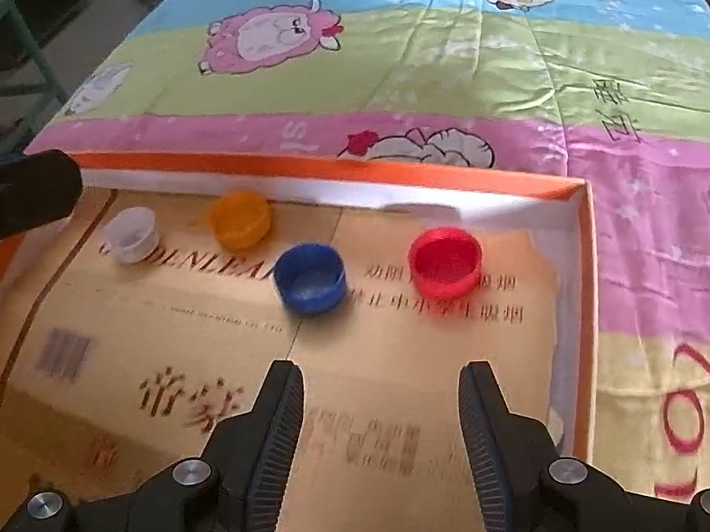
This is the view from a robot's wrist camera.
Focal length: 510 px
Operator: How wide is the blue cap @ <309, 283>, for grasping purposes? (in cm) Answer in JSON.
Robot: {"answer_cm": 3.0}
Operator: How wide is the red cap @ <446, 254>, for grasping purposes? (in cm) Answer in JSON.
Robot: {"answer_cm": 3.0}
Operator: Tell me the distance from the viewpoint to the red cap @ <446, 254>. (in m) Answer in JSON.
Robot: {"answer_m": 0.215}
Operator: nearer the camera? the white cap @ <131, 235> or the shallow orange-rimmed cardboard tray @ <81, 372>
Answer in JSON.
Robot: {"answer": "shallow orange-rimmed cardboard tray"}
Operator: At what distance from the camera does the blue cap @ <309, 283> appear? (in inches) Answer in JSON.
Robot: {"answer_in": 8.3}
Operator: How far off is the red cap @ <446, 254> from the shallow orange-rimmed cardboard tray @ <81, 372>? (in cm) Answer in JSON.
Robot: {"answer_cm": 17.6}
